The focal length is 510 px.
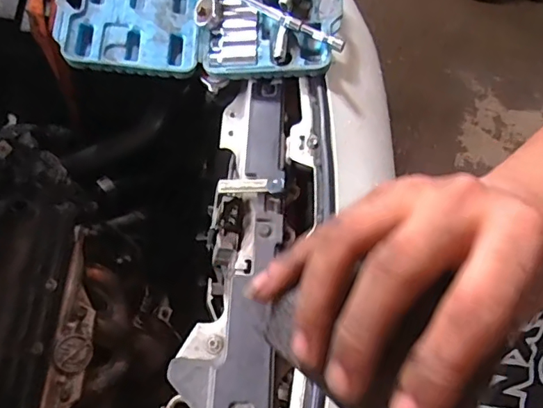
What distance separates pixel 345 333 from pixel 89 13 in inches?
26.24

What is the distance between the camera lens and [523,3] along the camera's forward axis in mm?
1779

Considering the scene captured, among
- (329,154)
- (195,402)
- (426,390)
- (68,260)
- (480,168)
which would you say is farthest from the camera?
(480,168)

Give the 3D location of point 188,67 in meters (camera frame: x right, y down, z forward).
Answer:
(-0.111, -0.184, 0.689)

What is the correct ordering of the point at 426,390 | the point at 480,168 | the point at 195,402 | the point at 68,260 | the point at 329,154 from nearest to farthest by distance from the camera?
the point at 426,390 → the point at 195,402 → the point at 329,154 → the point at 68,260 → the point at 480,168

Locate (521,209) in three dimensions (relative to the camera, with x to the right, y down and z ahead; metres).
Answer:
(0.093, 0.002, 0.185)

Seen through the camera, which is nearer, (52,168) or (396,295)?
(396,295)

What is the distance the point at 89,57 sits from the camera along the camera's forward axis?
68.8 centimetres

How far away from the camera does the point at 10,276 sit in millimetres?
650

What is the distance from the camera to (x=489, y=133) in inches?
61.82

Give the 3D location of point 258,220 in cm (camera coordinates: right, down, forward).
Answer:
(-1.5, 2.0, 63.1)

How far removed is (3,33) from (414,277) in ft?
2.70

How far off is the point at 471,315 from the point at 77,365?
2.134ft

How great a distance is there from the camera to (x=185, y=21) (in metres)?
0.71

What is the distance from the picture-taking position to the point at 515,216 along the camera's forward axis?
181mm

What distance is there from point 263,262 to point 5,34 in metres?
0.55

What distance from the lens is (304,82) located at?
27.47 inches

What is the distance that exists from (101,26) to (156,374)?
542mm

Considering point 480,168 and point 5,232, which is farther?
point 480,168

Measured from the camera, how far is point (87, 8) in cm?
70.4

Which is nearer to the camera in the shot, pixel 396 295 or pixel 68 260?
pixel 396 295

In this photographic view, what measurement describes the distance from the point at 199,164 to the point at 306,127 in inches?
12.46

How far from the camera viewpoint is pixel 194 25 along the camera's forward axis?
2.315 feet
